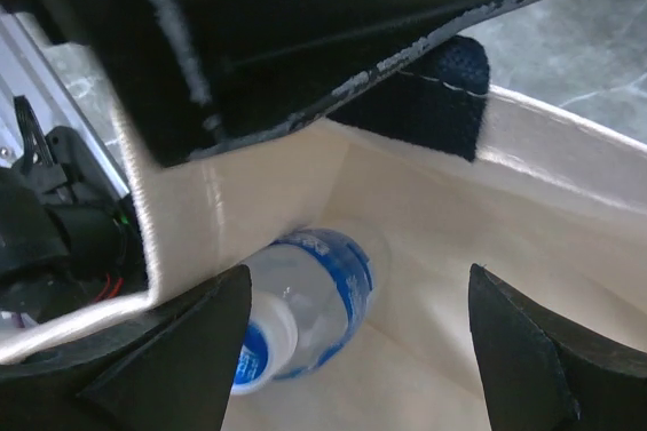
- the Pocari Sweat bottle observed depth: 18.6 centimeters
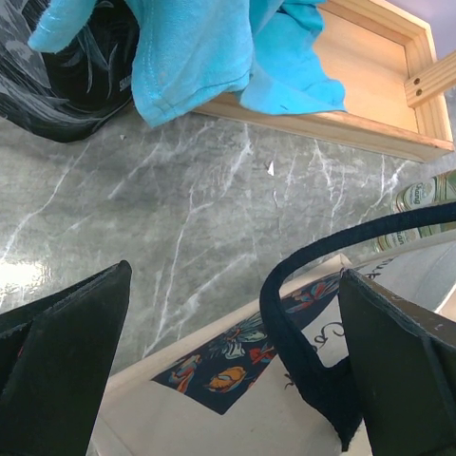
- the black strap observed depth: 13.8 centimeters
